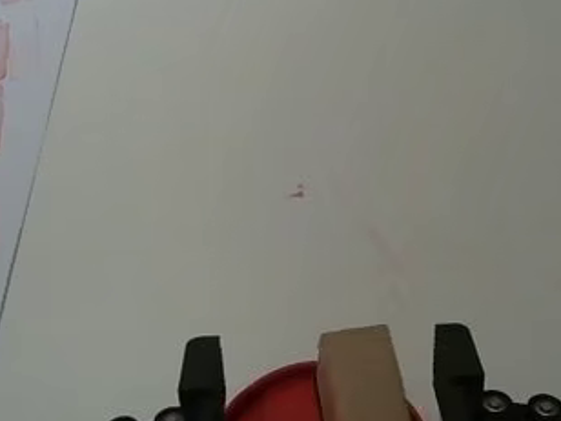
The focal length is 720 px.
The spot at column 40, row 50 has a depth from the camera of 29.9 cm.
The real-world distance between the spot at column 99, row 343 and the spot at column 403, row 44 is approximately 16.3 cm.
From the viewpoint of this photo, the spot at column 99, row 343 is 23.1 cm away.
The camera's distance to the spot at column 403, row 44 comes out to 28.7 cm.
